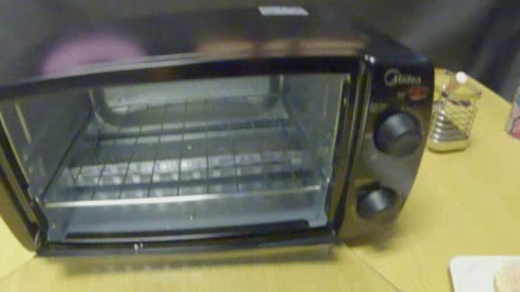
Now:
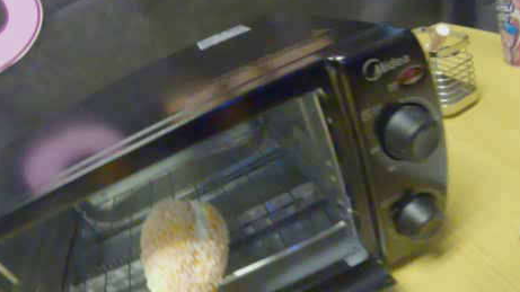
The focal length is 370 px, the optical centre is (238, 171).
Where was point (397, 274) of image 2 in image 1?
[341, 249]
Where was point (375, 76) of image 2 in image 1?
[391, 82]
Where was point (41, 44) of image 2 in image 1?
out of view
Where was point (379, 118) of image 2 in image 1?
[380, 114]
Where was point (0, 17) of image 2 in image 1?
out of view
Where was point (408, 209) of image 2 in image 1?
[373, 195]
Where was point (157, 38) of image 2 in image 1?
out of view
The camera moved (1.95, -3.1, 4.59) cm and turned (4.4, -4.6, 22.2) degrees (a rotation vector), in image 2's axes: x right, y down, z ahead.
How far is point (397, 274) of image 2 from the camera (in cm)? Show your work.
Same point in image 1: (341, 249)
Lens distortion: too large to triangulate
Depth by eye: about 26.6 cm
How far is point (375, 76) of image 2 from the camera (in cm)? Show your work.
Same point in image 1: (391, 82)
Lens distortion: too large to triangulate
Depth by eye: about 17.2 cm
